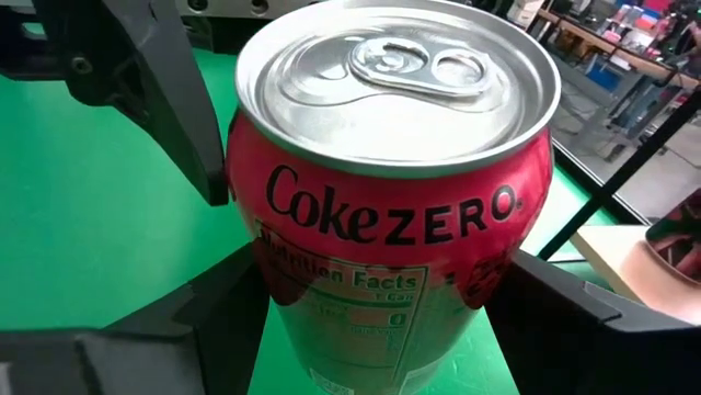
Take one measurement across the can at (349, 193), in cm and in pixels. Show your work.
Real size ≈ 5.8 cm
Endpoints: (230, 182), (538, 212)
Size in pixels = √((538 − 230)² + (212 − 182)²) = 309 px
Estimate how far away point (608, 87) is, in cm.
283.4
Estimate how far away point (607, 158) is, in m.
3.189
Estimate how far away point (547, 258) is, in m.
0.337
